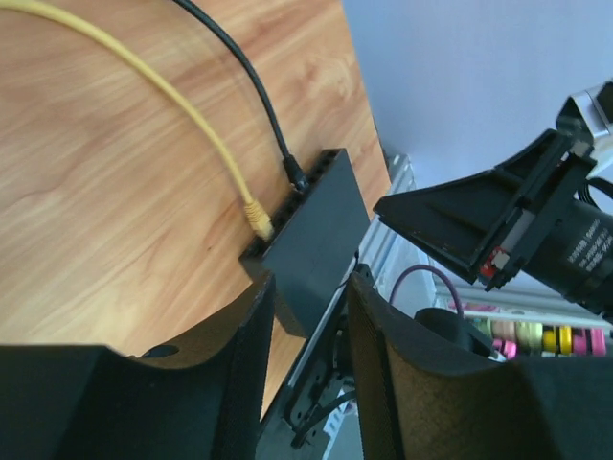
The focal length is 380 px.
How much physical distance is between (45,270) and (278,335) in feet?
0.652

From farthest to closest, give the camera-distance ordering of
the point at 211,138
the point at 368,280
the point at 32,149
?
1. the point at 368,280
2. the point at 211,138
3. the point at 32,149

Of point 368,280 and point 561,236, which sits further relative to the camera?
point 368,280

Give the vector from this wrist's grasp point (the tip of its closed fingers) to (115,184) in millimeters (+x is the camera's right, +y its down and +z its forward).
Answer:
(-109, -47, 58)

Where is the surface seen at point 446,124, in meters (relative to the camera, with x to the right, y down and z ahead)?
(0.182, -0.148, 0.506)

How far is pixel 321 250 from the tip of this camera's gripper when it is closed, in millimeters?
193

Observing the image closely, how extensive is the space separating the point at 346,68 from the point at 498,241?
0.893 feet

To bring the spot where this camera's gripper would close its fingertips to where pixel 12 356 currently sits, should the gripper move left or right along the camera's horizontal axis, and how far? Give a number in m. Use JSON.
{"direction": "left", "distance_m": 0.026}

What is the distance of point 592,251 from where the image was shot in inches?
8.33

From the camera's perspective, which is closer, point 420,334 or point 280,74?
point 420,334

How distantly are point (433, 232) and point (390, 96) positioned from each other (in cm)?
31.9

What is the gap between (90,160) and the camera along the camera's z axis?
0.196 meters

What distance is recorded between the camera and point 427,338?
0.280ft

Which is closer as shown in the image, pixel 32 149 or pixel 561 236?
pixel 32 149

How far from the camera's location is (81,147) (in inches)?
7.55

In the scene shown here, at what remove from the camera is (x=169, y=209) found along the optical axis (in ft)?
0.778

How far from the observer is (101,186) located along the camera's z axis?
20.1cm

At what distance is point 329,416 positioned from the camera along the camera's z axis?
41.2 centimetres

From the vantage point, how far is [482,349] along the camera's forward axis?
333 millimetres

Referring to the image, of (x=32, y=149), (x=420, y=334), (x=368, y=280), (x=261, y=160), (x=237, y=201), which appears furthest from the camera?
(x=368, y=280)

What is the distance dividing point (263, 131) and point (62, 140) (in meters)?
0.153

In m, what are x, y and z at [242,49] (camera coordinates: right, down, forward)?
(-0.053, -0.139, 0.282)

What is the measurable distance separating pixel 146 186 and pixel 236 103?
99mm

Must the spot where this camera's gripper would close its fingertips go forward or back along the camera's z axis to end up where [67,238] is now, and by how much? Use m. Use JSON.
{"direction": "forward", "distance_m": 0.039}

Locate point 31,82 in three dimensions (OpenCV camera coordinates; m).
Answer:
(-0.131, -0.070, 0.172)

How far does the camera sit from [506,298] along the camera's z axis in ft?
2.283

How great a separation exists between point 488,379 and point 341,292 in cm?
38.4
